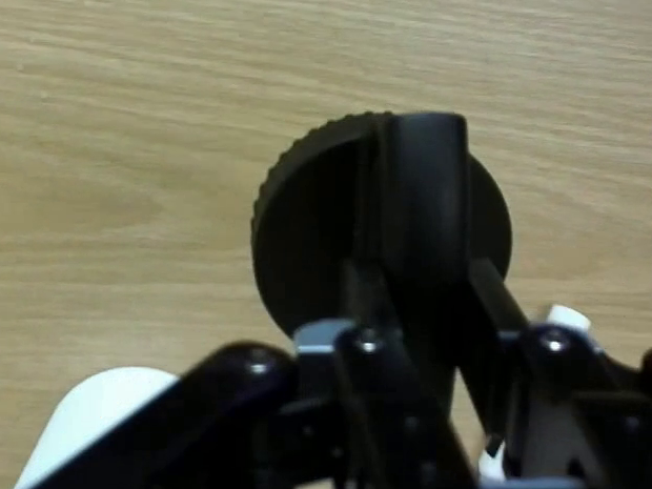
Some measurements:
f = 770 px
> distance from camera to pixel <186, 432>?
10.2 centimeters
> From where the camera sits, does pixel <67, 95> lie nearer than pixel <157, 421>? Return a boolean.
false
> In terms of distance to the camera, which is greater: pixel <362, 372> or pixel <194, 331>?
pixel <194, 331>
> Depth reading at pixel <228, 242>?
35.7 centimeters
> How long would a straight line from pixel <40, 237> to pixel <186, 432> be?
27.3 centimeters
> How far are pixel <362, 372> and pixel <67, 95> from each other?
25.6 centimeters
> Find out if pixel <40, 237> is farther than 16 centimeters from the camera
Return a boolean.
true
